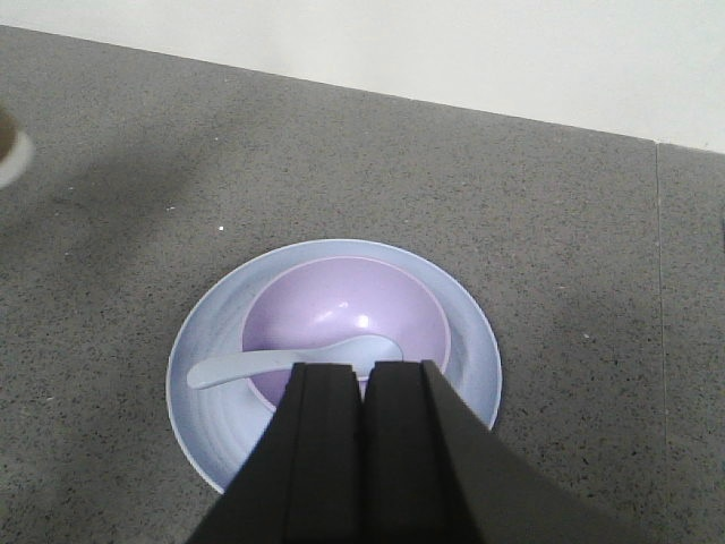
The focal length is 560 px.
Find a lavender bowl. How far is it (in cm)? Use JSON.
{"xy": [333, 299], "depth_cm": 41.1}
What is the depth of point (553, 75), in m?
0.596
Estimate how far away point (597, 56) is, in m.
0.567
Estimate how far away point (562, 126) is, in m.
0.627
